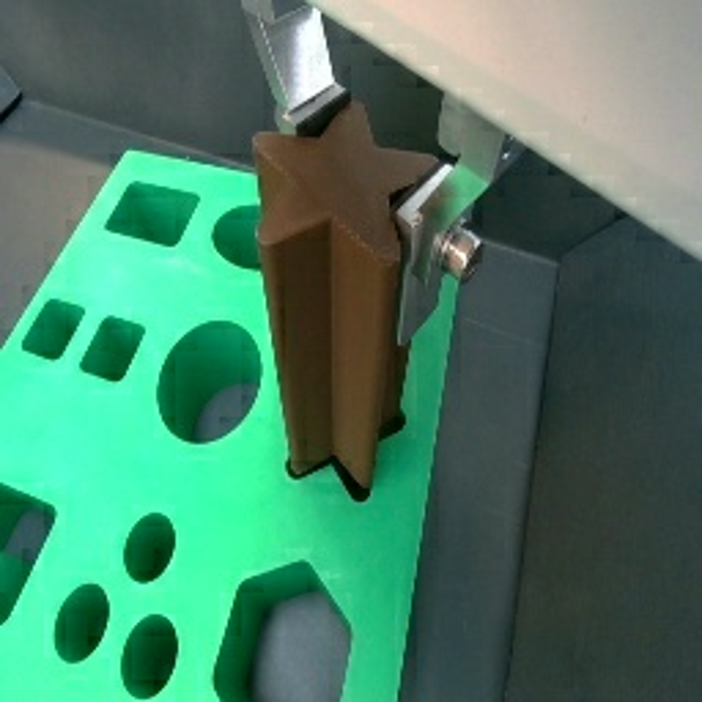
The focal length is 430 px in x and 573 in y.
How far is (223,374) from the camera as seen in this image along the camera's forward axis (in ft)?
0.833

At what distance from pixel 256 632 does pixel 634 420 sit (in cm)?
19.3

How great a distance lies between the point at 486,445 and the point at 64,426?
0.725 feet

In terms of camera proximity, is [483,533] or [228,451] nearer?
[228,451]

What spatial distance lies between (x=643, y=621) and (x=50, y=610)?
23.4 centimetres

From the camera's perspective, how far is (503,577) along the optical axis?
0.704ft

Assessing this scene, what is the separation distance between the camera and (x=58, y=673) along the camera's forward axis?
16.3cm

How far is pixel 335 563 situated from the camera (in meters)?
0.174

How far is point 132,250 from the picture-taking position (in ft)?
0.822

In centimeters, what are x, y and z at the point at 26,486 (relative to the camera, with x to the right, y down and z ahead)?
(-14.6, 4.7, 19.5)

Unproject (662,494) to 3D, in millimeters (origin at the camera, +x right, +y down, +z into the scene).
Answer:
(133, 45, 176)

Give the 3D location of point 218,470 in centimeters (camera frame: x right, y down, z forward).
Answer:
(-5.7, 4.1, 19.3)

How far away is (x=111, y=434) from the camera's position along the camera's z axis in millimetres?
203

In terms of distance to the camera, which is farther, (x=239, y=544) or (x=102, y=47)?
(x=102, y=47)

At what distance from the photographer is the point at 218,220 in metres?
0.257

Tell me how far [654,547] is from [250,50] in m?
0.313

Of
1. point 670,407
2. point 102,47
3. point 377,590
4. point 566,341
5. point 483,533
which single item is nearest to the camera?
point 377,590

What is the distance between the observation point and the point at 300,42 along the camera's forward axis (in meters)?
0.123

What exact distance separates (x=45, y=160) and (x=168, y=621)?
1.132ft

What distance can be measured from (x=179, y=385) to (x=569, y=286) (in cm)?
24.1

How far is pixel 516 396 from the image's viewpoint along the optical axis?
25.4 centimetres

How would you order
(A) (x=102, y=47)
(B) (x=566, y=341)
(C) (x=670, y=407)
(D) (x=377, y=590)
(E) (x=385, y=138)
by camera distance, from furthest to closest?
1. (A) (x=102, y=47)
2. (E) (x=385, y=138)
3. (B) (x=566, y=341)
4. (C) (x=670, y=407)
5. (D) (x=377, y=590)

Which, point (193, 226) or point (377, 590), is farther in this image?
point (193, 226)
